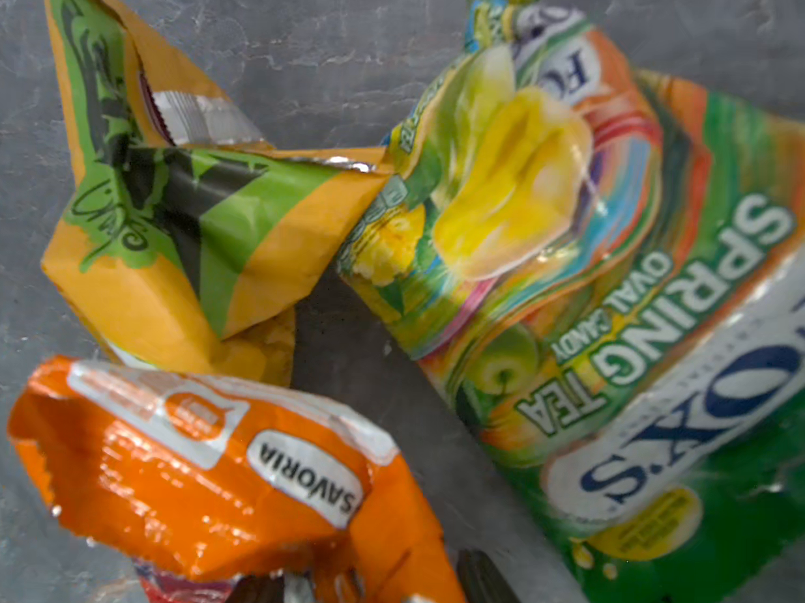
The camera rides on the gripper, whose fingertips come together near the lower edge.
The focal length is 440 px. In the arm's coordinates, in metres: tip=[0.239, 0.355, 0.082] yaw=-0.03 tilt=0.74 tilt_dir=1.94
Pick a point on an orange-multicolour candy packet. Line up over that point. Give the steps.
Orange-multicolour candy packet: pixel (197, 477)
Spot straight below the gripper: (435, 514)
Offset right in the image ≈ -0.019 m
Offset up in the image ≈ 0.021 m
Image right, in the arm's axes = (cos(yaw), sin(yaw)) = (cos(-0.03), sin(-0.03)) = (1.000, -0.030)
Image up, in the arm's axes = (-sin(yaw), cos(yaw)) = (0.030, 1.000)
Move = offset right · image right + offset up · image up = -0.019 · (1.000, -0.030) + 0.021 · (0.030, 1.000) = (-0.018, 0.022) m
Goal = tip + move = (0.239, 0.355) + (-0.018, 0.022) = (0.221, 0.377) m
Distance to move = √((-0.018)² + 0.022²) = 0.028 m
Lined up before the move (within 0.02 m)? 0.028 ≥ 0.02, so no
